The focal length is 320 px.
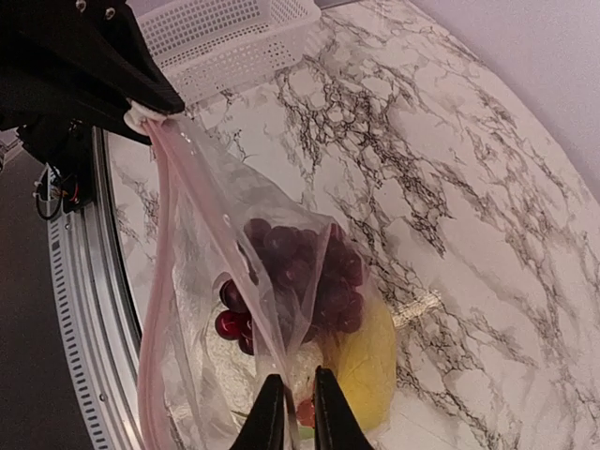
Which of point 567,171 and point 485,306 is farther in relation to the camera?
point 567,171

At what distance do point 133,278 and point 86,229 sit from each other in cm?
13.2

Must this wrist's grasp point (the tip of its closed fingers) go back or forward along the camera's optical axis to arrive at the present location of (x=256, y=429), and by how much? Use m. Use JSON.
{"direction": "back", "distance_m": 0.030}

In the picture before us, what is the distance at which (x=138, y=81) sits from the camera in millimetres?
101

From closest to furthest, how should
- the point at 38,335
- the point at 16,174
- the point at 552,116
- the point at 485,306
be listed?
the point at 485,306 < the point at 38,335 < the point at 552,116 < the point at 16,174

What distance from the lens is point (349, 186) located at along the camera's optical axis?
41.9 cm

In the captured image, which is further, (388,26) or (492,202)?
(388,26)

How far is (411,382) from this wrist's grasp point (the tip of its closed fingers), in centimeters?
29.0

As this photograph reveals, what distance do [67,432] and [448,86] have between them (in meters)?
0.807

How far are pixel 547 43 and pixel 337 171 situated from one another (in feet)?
1.385

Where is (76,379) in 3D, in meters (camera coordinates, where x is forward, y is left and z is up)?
(0.347, 0.303, -0.220)

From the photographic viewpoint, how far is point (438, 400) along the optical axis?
0.304 m

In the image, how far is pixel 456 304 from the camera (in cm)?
34.5

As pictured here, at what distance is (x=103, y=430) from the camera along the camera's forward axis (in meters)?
0.317

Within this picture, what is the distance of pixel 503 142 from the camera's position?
1.388 feet

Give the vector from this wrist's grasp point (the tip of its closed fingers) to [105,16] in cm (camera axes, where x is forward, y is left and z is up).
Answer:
(1.3, 8.4, 14.4)

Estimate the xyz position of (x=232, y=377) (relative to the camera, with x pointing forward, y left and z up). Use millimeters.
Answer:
(336, 69, -176)

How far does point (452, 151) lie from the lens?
1.393ft

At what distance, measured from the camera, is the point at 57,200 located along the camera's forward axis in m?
0.464

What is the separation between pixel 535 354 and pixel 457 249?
178 mm

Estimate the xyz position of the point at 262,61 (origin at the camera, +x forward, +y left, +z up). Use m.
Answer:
(0.470, 0.048, 0.256)

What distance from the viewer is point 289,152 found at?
0.449 metres

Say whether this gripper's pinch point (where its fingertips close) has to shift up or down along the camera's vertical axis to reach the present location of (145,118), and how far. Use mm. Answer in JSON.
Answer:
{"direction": "up", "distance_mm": 90}

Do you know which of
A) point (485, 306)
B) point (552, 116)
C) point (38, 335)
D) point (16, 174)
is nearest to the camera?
point (485, 306)

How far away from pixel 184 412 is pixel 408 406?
25.9 cm

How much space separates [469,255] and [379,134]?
21.1 cm

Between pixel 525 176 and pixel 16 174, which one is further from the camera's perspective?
pixel 16 174
